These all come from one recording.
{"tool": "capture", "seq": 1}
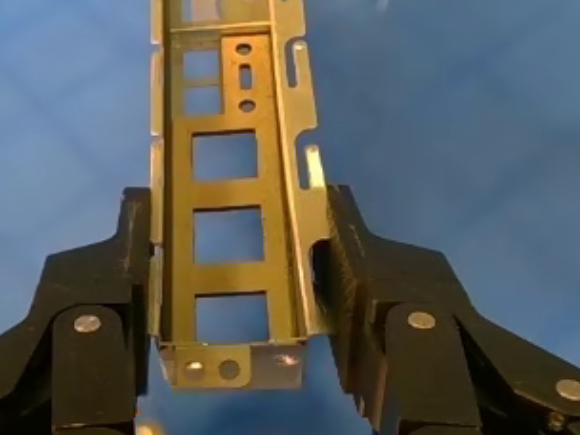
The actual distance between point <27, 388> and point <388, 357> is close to 4.9 centimetres.
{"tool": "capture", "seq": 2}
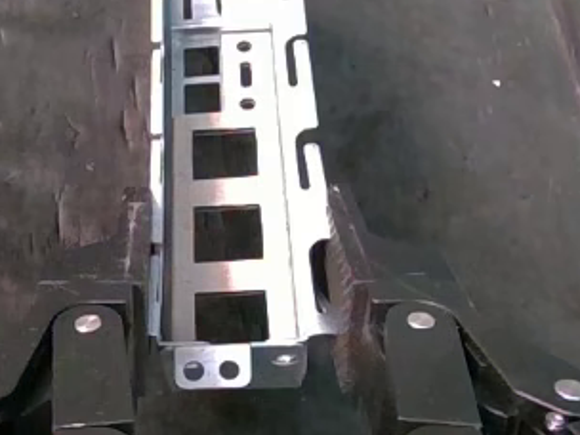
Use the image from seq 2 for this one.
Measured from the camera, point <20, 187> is 16.9 centimetres away.
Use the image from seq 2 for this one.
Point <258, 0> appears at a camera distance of 19.1 centimetres.
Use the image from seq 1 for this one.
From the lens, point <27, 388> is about 11.1 centimetres away.
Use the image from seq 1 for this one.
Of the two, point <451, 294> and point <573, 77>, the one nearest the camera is point <451, 294>.
